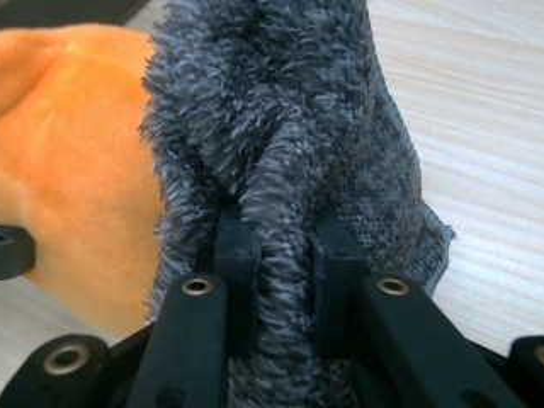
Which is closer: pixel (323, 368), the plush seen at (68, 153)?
Pixel (323, 368), I think.
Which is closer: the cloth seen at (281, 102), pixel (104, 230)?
The cloth seen at (281, 102), I think.
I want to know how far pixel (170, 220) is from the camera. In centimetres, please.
About 8.5 cm from the camera.
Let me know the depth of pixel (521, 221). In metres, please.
0.206 m from the camera.
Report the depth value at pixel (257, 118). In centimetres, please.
Maybe 8.3 cm.
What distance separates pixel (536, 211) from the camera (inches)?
It's roughly 8.2 in from the lens.
